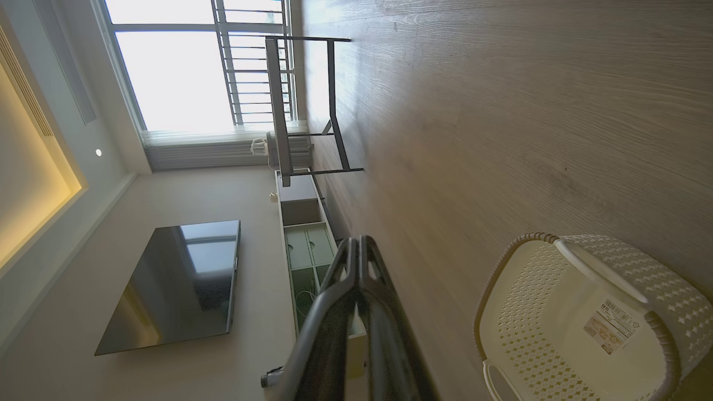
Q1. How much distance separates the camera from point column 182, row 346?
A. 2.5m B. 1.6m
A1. B.

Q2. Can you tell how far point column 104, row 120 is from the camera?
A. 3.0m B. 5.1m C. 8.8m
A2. A.

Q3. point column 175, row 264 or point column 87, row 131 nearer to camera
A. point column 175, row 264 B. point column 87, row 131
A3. A.

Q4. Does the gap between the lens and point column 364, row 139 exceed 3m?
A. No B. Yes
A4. A.

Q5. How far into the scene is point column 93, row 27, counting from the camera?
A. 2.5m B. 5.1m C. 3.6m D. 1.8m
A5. A.

